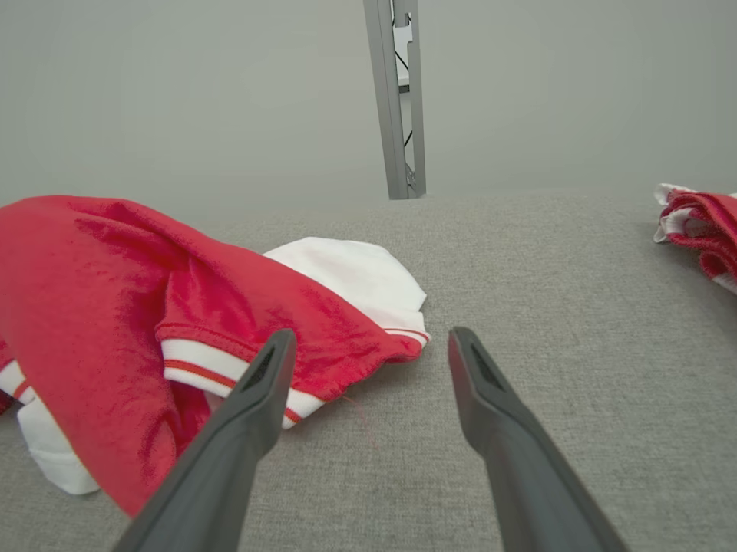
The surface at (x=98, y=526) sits 14.2 cm from the camera.
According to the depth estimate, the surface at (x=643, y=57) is 52.9 cm from the camera.
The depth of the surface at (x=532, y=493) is 6.0 cm.
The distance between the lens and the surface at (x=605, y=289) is 21.5 cm.
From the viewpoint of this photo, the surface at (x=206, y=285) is 17.6 cm away.
